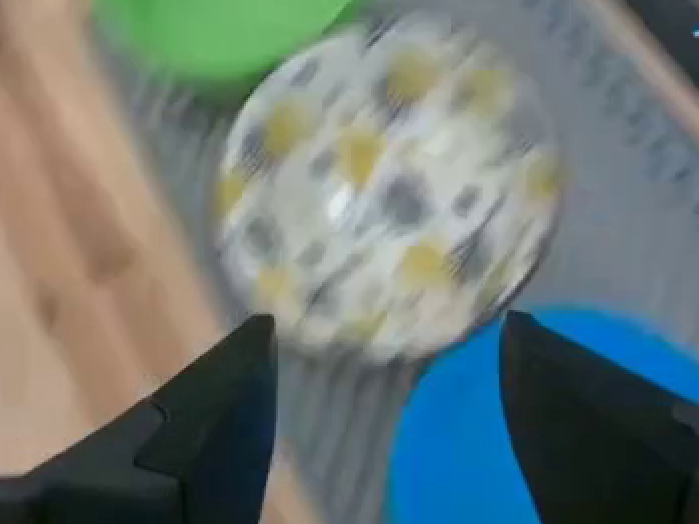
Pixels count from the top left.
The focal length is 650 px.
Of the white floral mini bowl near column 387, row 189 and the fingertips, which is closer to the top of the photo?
the white floral mini bowl near column 387, row 189
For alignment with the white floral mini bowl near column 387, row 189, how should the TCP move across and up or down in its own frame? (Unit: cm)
1.4 to the right; 2.3 down
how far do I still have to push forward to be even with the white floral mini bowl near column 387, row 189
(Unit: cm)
15.7
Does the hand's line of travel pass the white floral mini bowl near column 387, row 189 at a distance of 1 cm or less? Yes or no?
no
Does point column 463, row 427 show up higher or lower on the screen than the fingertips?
lower
